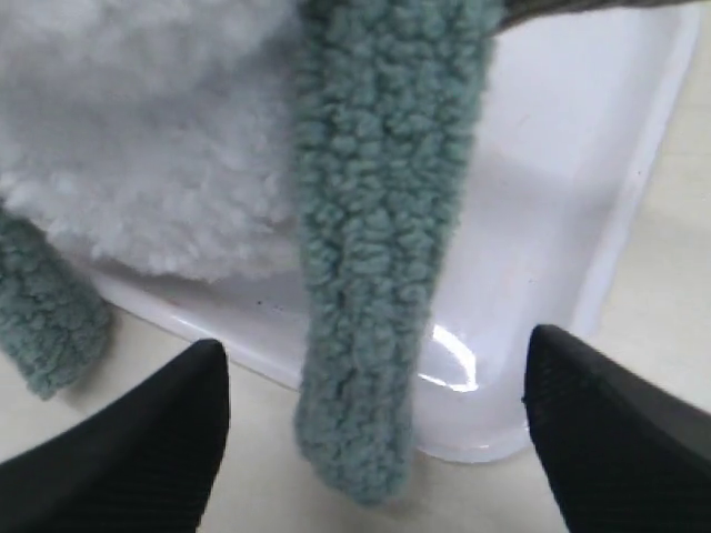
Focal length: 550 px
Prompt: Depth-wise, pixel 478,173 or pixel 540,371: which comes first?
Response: pixel 540,371

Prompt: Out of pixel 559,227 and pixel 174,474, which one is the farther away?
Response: pixel 559,227

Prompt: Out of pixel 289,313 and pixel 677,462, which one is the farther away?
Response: pixel 289,313

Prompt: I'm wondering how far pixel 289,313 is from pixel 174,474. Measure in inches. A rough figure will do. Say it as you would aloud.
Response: four inches

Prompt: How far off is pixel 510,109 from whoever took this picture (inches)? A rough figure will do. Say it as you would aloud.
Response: eight inches

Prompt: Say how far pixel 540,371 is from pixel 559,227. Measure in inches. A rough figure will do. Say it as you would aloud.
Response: three inches

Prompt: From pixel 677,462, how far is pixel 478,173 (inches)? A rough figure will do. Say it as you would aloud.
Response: five inches

